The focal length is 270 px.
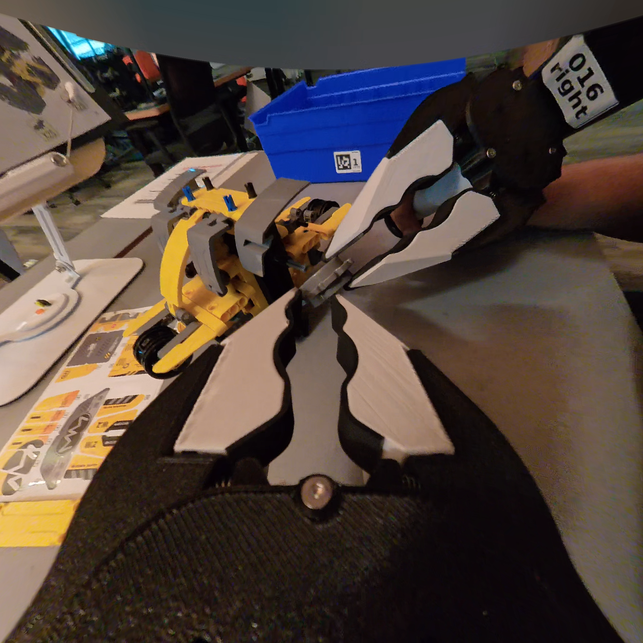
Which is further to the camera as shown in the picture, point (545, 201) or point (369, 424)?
point (545, 201)

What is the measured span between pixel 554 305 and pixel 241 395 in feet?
0.834

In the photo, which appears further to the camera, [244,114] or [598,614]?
[244,114]

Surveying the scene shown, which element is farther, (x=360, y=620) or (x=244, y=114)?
(x=244, y=114)

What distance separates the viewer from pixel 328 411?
19.6 centimetres

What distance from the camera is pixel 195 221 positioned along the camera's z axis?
0.159 meters

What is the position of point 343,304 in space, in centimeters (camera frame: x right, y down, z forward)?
(1.0, -0.8, 12.1)

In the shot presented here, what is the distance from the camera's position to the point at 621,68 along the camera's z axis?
12.3cm

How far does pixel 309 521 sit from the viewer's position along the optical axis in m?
0.048

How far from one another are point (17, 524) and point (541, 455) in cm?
33.2

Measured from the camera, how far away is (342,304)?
0.121 meters

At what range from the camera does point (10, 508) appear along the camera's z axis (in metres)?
0.185

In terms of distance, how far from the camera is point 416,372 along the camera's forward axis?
85 millimetres

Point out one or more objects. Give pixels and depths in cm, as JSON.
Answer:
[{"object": "white stand", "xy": [42, 313], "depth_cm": 33.0}, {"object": "blue bin", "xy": [348, 115], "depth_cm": 35.1}, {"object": "sticker sheet", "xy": [87, 417], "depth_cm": 23.3}, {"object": "grey table", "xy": [487, 348], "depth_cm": 20.4}]

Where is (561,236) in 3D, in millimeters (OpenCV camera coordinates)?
(235, -83, 264)

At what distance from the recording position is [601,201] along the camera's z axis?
23.4cm

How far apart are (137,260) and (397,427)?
44.4cm
